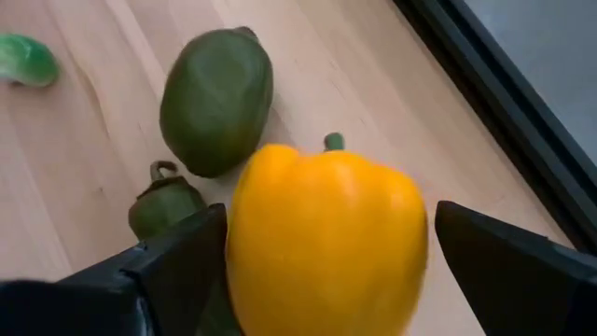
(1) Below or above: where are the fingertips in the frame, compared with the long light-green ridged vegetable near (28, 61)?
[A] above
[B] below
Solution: B
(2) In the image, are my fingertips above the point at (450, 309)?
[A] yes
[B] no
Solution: A
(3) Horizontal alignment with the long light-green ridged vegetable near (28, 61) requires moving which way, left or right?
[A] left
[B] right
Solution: A
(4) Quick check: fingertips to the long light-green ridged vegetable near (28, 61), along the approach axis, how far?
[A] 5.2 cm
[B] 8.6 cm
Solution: B
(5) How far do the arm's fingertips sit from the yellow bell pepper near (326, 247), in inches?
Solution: 0.7 in.
